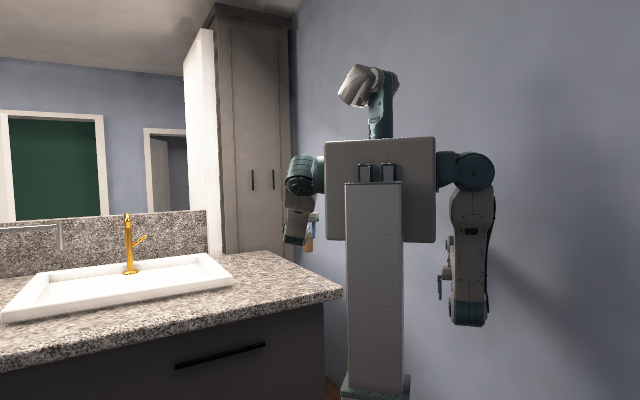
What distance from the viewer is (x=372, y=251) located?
82.8 cm

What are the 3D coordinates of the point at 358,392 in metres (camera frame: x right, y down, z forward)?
(0.092, 0.460, 0.845)

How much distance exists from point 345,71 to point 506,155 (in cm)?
118.4

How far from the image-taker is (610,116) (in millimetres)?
995

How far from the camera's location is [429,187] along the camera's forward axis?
34.79 inches

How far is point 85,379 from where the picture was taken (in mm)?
1275

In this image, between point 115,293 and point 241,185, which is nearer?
point 115,293

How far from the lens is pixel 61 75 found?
3742 millimetres

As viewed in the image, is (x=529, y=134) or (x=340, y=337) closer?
(x=529, y=134)

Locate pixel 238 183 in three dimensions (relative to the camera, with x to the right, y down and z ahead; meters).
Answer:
(-0.582, -0.118, 2.526)

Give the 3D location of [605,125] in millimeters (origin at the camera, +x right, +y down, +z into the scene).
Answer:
(813, -212, 1006)

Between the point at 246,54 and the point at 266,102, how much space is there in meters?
0.35

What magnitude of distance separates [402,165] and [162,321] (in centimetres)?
108.0

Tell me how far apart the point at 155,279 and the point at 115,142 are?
2793 mm

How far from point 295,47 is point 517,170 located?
6.650 feet

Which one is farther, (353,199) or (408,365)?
(408,365)

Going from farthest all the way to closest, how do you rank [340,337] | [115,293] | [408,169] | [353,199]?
[340,337] > [115,293] > [408,169] > [353,199]

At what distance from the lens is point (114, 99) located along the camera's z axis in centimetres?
398.5

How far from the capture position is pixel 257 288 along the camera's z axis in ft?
5.67

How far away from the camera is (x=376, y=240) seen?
0.82m

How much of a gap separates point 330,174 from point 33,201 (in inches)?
185.96

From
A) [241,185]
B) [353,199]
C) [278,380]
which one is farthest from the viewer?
[241,185]

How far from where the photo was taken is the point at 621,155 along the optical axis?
0.98 m
